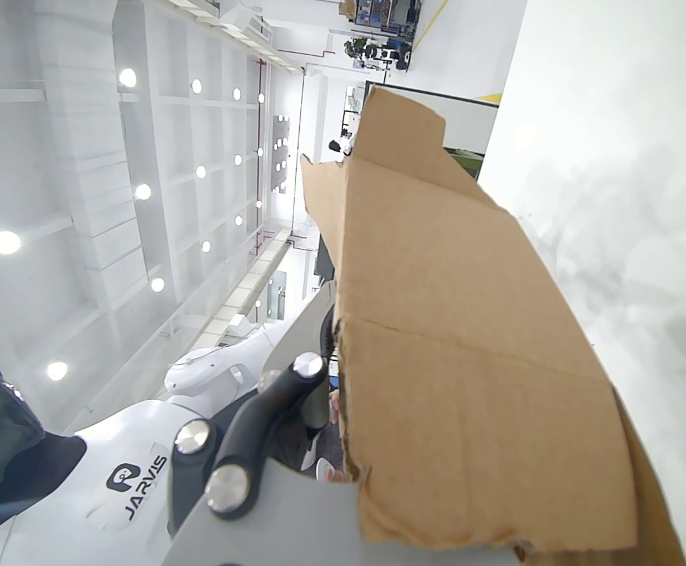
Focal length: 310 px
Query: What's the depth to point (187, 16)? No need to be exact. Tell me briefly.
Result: Roughly 475 centimeters from the viewpoint.
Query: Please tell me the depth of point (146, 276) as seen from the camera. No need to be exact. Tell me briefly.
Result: Looks like 505 centimeters.
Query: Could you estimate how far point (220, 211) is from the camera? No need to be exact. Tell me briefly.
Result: Roughly 671 centimeters from the viewpoint.
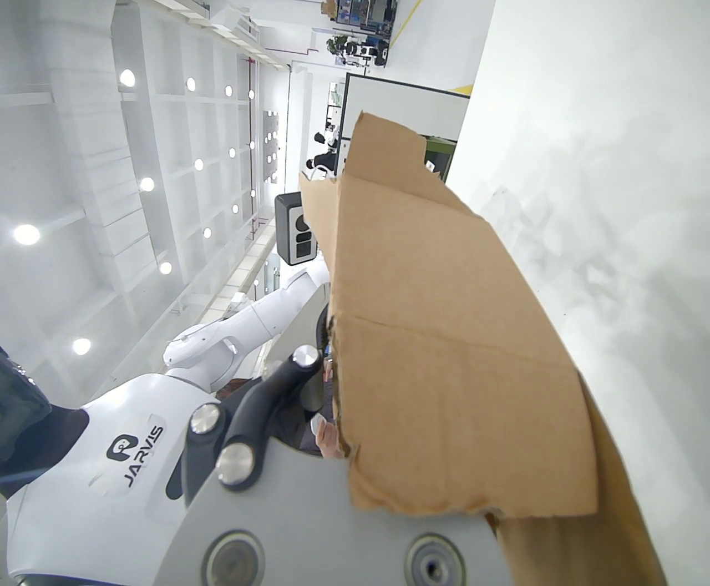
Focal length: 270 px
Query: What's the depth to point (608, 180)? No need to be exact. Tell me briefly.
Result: Roughly 21 centimeters from the viewpoint.
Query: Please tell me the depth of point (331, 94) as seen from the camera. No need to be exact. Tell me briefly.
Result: Looks like 601 centimeters.
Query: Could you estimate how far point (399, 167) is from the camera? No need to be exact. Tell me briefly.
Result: Roughly 11 centimeters from the viewpoint.
